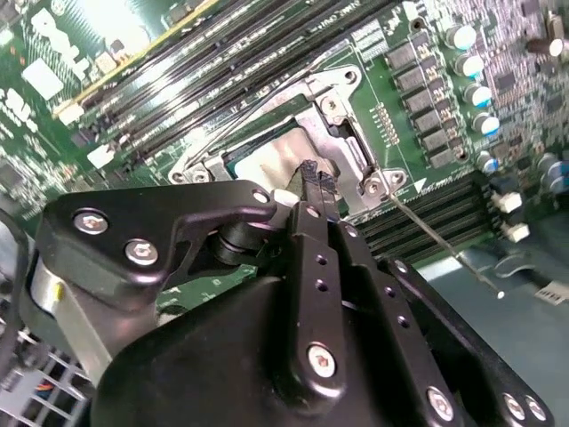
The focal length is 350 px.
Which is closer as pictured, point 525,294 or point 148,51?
point 148,51

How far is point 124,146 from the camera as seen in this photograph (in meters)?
0.16

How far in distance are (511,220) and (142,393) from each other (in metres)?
0.18

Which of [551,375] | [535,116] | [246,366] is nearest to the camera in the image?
[246,366]

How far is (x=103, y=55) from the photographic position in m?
0.15

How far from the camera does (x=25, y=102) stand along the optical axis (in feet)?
0.52

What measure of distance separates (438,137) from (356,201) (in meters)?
0.05

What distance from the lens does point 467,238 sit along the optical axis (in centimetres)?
19.2

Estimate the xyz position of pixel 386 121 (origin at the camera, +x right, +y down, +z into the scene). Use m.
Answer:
(0.047, -0.041, 0.160)

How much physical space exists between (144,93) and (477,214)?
0.17 m

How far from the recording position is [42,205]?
7.29 inches

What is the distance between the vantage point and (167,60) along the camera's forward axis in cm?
14.5

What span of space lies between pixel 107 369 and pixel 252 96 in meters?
0.12

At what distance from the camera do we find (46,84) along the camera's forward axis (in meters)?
0.15

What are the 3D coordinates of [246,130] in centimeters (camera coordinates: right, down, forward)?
(-1.7, -3.7, 16.1)

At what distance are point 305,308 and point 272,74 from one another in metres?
0.11

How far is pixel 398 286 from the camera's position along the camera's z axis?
3.88 inches

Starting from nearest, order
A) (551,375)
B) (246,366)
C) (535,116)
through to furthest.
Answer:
(246,366) < (551,375) < (535,116)

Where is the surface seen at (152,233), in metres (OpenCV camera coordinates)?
(-0.028, 0.005, 0.076)

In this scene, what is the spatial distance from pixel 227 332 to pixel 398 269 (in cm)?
6.8

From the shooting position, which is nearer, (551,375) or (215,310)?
(215,310)

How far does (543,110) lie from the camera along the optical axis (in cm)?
15.8

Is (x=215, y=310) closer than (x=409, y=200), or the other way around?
(x=215, y=310)
